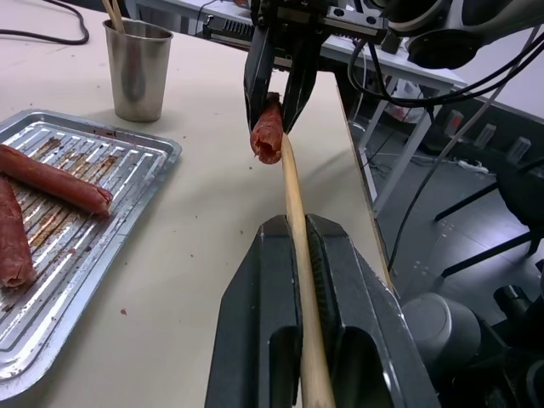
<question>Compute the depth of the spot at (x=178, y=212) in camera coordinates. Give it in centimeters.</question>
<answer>~24.7 cm</answer>
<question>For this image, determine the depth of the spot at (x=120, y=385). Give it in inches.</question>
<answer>~5.8 in</answer>
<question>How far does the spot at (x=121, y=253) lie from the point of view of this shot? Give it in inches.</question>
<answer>~8.0 in</answer>
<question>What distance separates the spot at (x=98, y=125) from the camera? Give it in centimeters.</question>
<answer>~30.6 cm</answer>
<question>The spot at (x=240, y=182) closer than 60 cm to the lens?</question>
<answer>Yes</answer>
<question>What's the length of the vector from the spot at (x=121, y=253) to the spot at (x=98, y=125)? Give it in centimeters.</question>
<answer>~16.0 cm</answer>
